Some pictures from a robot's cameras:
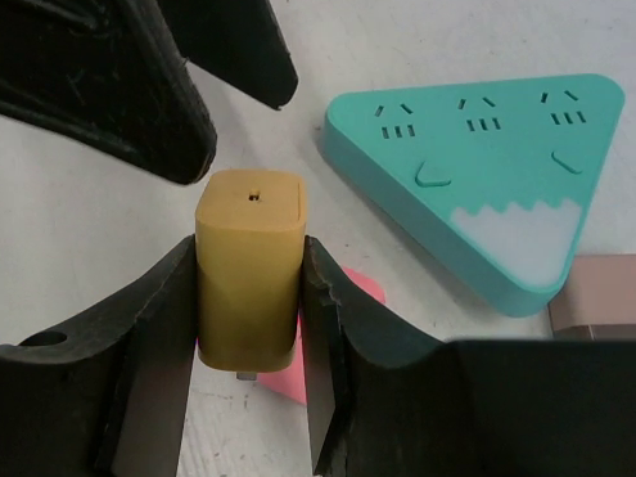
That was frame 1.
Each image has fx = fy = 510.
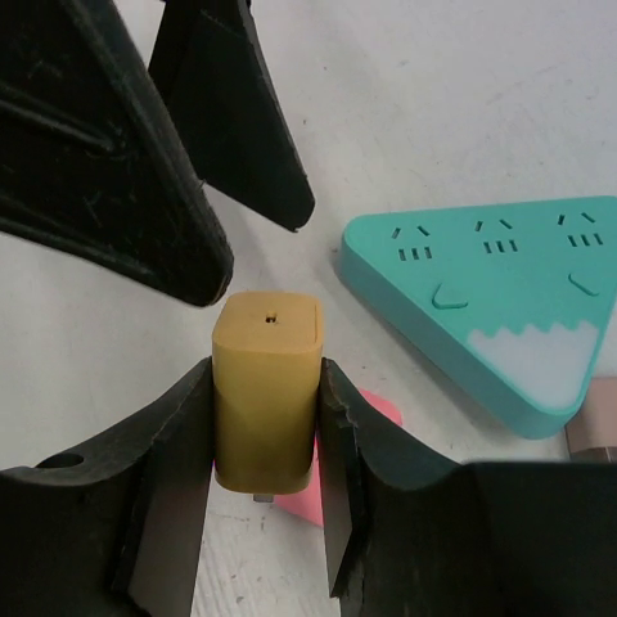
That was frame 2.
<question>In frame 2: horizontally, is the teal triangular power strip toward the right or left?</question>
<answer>right</answer>
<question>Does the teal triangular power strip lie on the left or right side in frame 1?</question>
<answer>right</answer>
